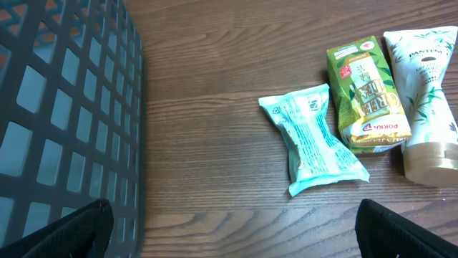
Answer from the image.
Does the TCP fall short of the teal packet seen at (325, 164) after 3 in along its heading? yes
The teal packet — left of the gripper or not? no
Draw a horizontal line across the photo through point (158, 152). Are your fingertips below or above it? The fingertips appear below point (158, 152) in the photo.
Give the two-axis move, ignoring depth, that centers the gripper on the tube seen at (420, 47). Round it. 9 in to the right and 2 in up, roughly.
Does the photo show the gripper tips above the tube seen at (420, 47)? No.
